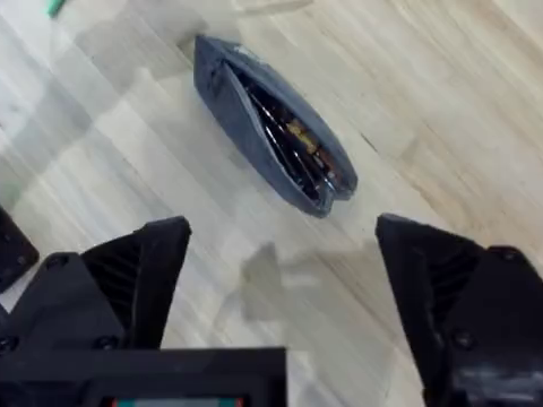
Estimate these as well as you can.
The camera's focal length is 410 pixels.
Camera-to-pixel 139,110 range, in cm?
Its depth is about 50.5 cm.
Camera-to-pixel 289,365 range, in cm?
Its depth is about 46.7 cm.
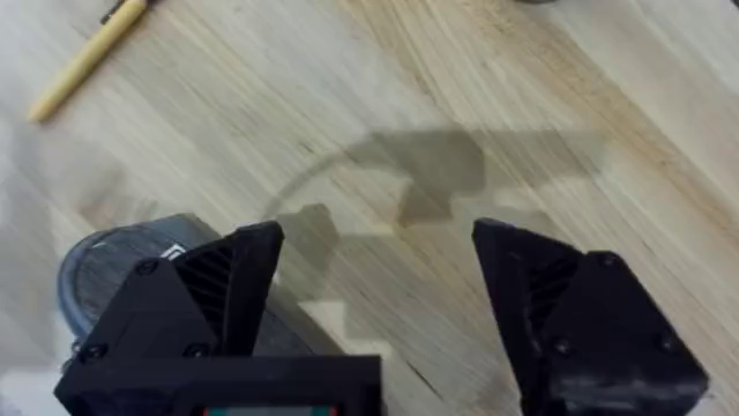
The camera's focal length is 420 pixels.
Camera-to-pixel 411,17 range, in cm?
Its depth is about 27.7 cm.
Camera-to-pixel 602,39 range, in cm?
Its depth is about 27.3 cm.
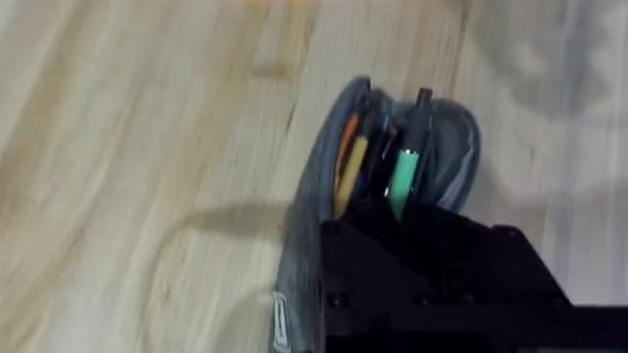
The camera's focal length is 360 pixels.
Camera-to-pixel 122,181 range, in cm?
Its depth is about 29.9 cm.
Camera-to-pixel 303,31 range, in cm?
Its depth is about 33.1 cm.
